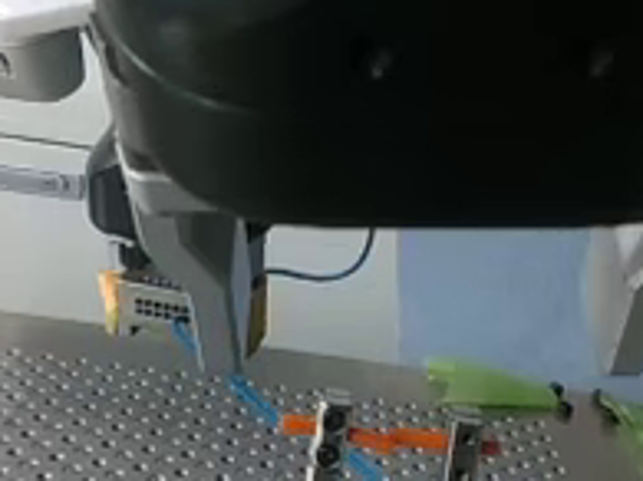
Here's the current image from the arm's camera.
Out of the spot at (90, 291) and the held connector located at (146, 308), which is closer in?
held connector located at (146, 308)
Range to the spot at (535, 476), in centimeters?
53.1
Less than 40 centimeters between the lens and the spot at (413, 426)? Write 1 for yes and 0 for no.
0
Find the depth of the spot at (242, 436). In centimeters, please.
53.2
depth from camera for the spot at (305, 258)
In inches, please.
43.0
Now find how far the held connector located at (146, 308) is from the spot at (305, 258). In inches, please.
27.2
